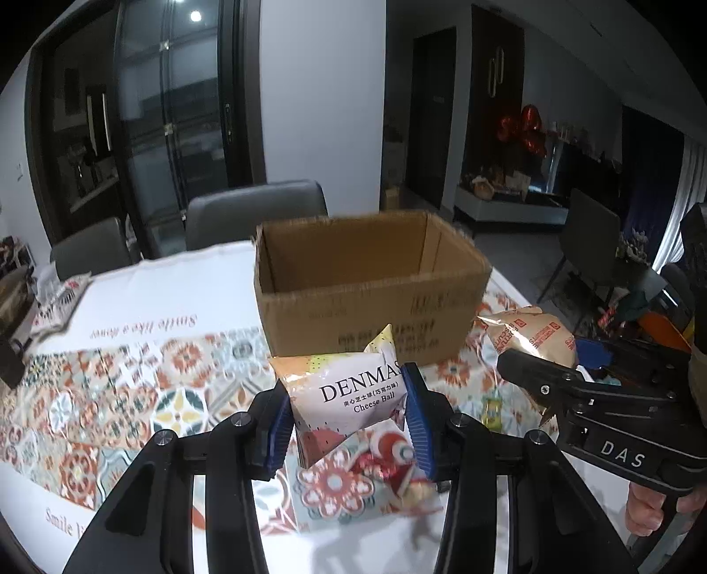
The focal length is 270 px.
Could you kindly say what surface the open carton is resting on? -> A table with a patterned covering
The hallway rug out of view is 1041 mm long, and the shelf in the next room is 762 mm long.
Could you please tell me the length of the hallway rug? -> 1041 mm
Pick the farther one: the white cheese ball bag near (348, 397) or the cardboard box near (371, 300). -> the cardboard box
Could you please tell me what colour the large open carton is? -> Brown
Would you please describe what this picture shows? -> A black gripper holds a small printed snack packet in front of an open carton, while another gripper on the right holds a gold-coloured packet.
